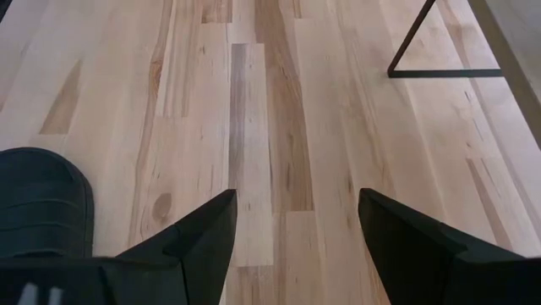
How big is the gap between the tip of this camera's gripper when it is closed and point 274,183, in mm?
182

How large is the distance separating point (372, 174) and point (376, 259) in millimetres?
219

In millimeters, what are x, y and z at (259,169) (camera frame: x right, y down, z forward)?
(-18, 16, 297)

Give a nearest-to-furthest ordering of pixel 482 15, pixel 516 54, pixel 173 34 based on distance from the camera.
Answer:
pixel 516 54 < pixel 482 15 < pixel 173 34

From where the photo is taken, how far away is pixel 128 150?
30.1 cm

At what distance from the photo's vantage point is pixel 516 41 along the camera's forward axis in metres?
0.180

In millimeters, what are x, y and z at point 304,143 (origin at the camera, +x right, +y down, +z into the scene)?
(32, -12, 312)

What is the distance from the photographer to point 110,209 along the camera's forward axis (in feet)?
0.895

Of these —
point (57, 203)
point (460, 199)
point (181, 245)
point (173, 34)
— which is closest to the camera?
point (181, 245)

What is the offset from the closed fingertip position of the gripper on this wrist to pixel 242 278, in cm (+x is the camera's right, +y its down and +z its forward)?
(-4.2, 9.6, 14.2)

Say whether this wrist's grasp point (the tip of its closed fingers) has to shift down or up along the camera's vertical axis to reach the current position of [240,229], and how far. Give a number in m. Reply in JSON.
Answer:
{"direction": "down", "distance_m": 0.055}

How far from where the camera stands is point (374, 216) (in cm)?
9.2

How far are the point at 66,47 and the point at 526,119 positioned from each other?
0.489 metres

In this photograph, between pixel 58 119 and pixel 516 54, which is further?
pixel 58 119

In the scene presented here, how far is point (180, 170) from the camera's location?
293mm

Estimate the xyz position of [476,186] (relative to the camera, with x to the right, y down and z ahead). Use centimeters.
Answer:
(21.8, 3.6, 29.7)

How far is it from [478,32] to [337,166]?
0.314m

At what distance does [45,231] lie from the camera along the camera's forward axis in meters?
0.212

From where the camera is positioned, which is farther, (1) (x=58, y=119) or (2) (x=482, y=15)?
(1) (x=58, y=119)

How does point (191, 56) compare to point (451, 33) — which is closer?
point (191, 56)

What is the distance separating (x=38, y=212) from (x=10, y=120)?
0.168m

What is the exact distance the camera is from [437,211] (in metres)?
0.284

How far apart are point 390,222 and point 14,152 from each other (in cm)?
33.9

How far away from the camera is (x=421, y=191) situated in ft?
0.959

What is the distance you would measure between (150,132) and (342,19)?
310 mm

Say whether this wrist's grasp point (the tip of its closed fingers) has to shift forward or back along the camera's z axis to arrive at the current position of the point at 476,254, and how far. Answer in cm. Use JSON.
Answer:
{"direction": "back", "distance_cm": 5.1}

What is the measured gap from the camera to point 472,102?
345mm
